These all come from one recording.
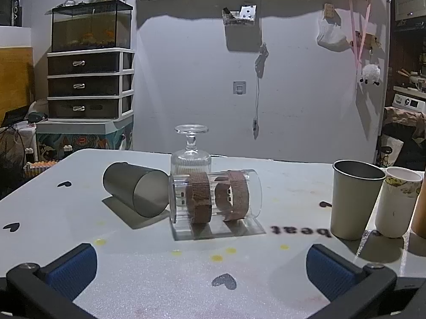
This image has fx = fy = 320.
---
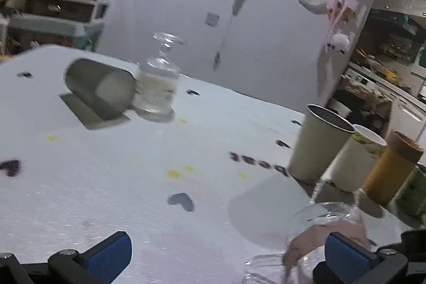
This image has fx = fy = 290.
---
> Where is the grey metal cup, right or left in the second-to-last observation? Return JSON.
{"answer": "left"}
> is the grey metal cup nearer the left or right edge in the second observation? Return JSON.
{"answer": "right"}
